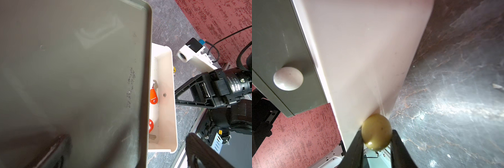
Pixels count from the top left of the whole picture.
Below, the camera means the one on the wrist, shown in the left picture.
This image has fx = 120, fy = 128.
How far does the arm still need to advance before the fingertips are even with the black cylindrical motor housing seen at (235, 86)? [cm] 13.4 centimetres
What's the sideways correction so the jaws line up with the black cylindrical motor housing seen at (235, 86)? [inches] 8.3 inches right
